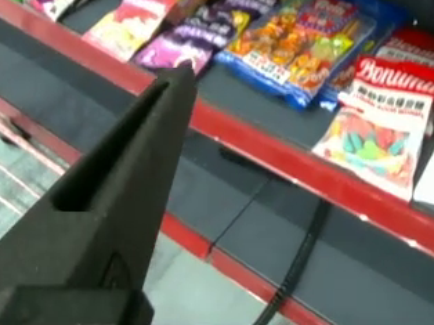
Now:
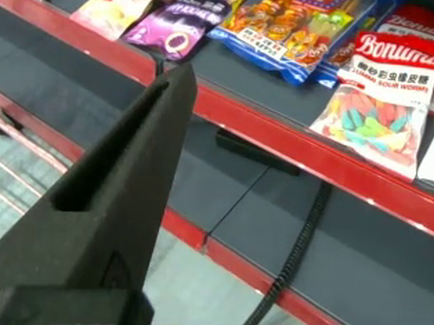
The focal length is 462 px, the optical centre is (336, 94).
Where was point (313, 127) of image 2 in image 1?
[315, 150]
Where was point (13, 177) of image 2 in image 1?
[21, 187]
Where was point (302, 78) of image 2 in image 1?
[304, 102]
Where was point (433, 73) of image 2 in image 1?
[428, 99]
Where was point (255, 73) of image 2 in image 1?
[260, 97]
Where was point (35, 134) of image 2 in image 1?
[42, 144]
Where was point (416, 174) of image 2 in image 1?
[412, 196]
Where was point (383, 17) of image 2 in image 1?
[382, 39]
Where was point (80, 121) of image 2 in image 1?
[87, 131]
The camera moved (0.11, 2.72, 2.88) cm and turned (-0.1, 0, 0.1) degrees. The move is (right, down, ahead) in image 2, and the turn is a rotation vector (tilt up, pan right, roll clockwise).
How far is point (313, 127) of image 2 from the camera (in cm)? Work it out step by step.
Same point in image 1: (315, 150)
Lens distortion: small
Without the rotation = (315, 150) rotated by (0.1, 0, -0.1) degrees = (315, 149)
Disparity in y = 149 - 127 = 22 px
Pixels from centre = 149 - 94 = 55 px
Depth = (focal length * move down - pixels from centre * move ahead) / disparity = (462 * 2.72 - 55 * 2.88) / 22 = (1256.64 - 158.4) / 22 = 1098.24 / 22 = 49.9 cm
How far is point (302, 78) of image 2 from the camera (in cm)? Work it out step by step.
Same point in image 1: (304, 102)
Lens distortion: small
Without the rotation = (304, 102) rotated by (0.1, 0, -0.1) degrees = (304, 101)
Disparity in y = 101 - 78 = 23 px
Pixels from centre = 101 - 94 = 7 px
Depth = (focal length * move down - pixels from centre * move ahead) / disparity = (462 * 2.72 - 7 * 2.88) / 23 = (1256.64 - 20.16) / 23 = 1236.48 / 23 = 53.8 cm
